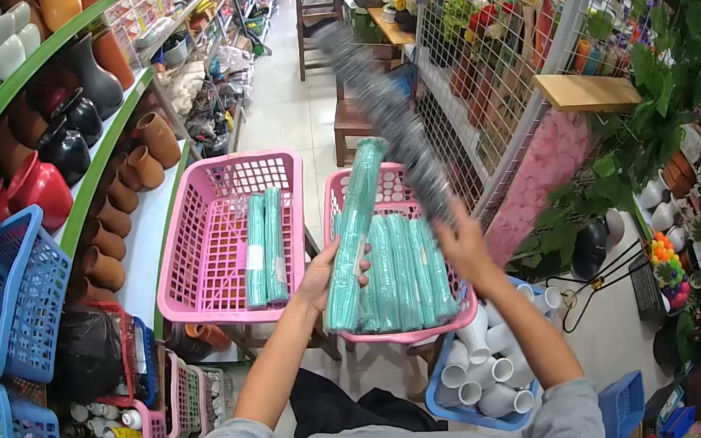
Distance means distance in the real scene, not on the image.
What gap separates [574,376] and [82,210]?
97.8 centimetres

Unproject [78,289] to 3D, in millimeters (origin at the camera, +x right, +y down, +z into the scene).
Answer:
(-872, 226, 632)

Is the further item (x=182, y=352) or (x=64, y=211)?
(x=182, y=352)

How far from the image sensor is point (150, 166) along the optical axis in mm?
916

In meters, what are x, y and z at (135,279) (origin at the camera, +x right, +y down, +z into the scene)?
(-0.710, 0.199, 0.782)

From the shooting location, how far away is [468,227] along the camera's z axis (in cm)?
37.7

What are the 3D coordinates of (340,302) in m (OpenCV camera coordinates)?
(-0.013, 0.115, 0.398)

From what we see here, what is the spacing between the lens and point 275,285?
0.624m

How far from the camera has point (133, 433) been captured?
435 millimetres

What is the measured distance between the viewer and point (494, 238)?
83.2cm

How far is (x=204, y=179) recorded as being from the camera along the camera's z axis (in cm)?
73.1

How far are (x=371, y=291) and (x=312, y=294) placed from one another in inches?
11.15

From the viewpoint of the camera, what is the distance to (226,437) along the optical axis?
10.05 inches

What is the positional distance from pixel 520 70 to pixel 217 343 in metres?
1.424

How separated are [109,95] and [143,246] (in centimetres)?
53.0

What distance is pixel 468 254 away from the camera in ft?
1.221

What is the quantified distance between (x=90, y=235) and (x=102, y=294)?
0.196 metres

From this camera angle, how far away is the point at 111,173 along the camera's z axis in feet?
2.645

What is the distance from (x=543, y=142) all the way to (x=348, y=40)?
1.692 ft
